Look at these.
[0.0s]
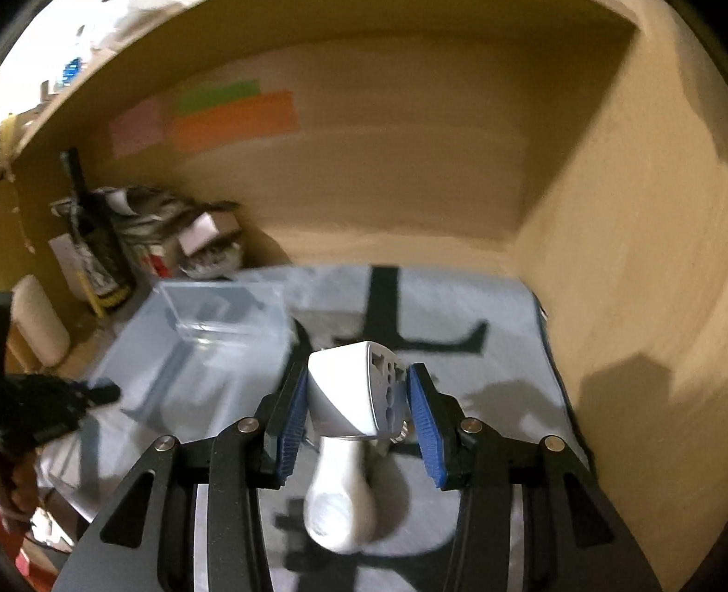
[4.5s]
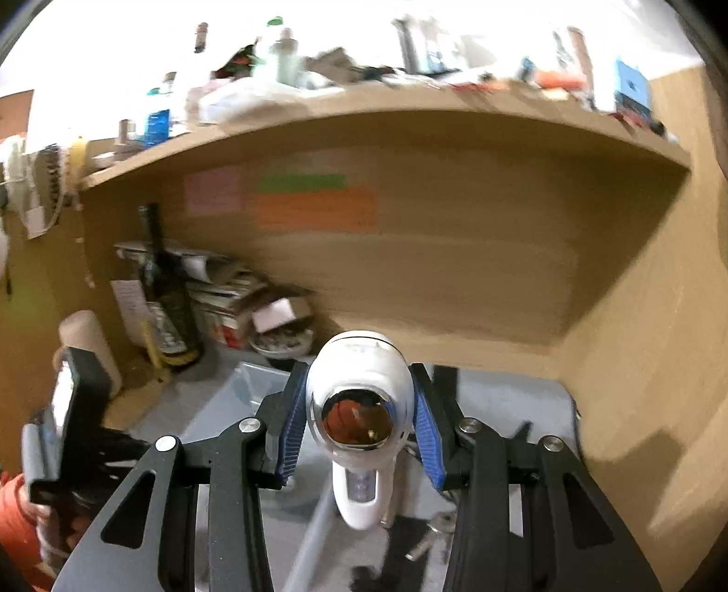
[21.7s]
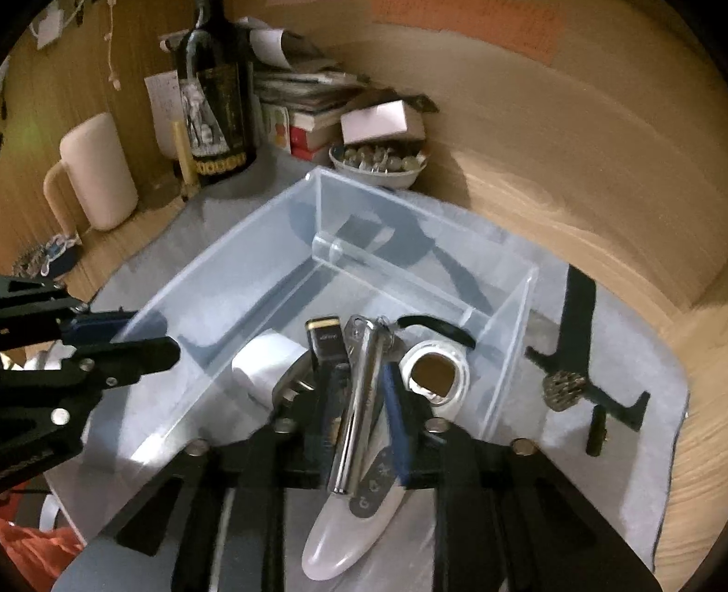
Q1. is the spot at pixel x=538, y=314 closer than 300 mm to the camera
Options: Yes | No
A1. Yes

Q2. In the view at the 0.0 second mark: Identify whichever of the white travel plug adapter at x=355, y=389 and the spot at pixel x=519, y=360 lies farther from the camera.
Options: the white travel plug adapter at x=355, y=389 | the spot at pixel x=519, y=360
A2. the spot at pixel x=519, y=360

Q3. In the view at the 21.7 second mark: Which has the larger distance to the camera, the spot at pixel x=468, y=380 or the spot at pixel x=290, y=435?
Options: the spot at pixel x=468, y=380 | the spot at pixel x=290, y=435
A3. the spot at pixel x=468, y=380

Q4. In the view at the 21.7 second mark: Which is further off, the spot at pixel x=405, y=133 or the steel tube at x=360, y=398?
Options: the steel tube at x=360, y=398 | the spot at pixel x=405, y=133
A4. the spot at pixel x=405, y=133

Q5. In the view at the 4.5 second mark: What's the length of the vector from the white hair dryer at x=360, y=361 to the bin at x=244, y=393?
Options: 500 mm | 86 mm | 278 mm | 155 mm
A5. 278 mm

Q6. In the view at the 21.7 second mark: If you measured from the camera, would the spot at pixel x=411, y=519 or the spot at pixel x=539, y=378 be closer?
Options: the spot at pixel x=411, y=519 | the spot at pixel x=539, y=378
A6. the spot at pixel x=411, y=519

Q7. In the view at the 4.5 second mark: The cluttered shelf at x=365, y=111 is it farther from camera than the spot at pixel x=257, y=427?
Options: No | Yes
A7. Yes

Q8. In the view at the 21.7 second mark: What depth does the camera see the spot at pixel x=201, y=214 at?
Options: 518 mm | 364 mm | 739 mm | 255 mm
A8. 255 mm

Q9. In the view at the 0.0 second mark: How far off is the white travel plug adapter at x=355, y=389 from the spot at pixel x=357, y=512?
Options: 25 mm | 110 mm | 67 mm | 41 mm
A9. 110 mm

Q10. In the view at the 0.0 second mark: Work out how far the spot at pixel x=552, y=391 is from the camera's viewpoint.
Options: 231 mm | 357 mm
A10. 231 mm

